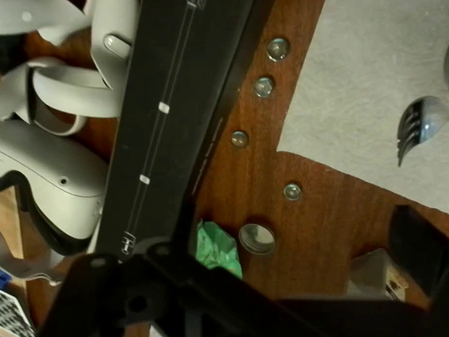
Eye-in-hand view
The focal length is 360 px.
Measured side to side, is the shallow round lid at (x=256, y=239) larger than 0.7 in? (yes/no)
Yes
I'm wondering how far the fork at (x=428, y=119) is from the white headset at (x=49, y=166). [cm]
roughly 36.4 cm
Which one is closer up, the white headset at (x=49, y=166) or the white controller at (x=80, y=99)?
The white controller, it seems.
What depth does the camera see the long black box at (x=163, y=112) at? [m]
Roughly 0.306 m from the viewpoint.
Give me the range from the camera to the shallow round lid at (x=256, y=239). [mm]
About 414 mm from the camera.
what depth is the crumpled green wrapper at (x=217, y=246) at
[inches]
16.4 in from the camera.
